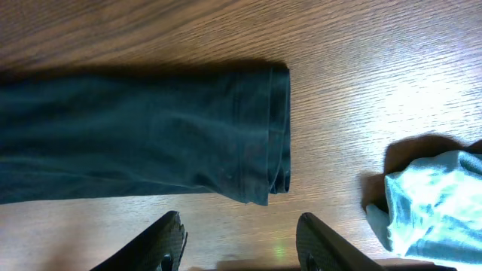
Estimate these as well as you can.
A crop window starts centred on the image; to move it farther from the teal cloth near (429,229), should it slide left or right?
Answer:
Left.
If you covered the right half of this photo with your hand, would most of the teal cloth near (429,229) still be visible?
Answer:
No.
